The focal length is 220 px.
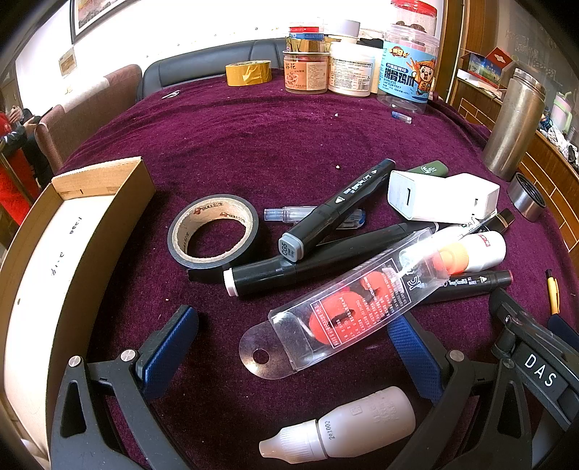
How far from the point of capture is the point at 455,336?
0.096 meters

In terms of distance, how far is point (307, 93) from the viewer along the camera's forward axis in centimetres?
32.8

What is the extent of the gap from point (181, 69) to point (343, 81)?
1322 millimetres

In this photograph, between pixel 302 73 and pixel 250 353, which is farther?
pixel 302 73

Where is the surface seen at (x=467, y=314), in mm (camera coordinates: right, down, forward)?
(113, 45, 103)

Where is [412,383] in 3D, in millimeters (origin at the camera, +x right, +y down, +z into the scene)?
(63, 72, 85)

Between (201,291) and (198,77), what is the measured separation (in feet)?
4.897

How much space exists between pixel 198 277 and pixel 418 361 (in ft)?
0.384

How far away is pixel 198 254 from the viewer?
0.132 m

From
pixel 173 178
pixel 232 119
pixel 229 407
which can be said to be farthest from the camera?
pixel 232 119

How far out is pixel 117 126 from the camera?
30.7cm

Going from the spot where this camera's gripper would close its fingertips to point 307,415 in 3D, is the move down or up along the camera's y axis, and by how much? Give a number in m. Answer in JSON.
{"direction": "down", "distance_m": 0.044}

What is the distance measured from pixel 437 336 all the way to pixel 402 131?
26.4cm

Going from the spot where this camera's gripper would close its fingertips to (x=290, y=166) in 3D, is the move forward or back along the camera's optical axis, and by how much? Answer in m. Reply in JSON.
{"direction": "forward", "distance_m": 0.055}

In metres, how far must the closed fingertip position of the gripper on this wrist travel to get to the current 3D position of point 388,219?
0.090

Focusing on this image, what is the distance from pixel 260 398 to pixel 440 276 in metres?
0.106

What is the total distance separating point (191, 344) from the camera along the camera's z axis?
96 mm

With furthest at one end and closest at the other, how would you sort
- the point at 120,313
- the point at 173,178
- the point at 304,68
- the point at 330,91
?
the point at 330,91
the point at 304,68
the point at 173,178
the point at 120,313

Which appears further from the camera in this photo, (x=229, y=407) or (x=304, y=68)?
(x=304, y=68)

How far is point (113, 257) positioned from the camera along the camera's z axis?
11.9 centimetres

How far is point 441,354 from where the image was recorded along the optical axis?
6.4 centimetres

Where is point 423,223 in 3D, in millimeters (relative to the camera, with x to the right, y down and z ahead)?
(90, -14, 131)

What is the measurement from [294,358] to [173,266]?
0.093m

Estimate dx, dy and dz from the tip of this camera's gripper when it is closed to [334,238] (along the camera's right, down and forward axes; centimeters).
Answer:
(2.8, -3.8, 0.8)

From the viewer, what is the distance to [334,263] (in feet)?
0.376

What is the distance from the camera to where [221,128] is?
24.0 centimetres

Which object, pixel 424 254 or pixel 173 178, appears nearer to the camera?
pixel 424 254
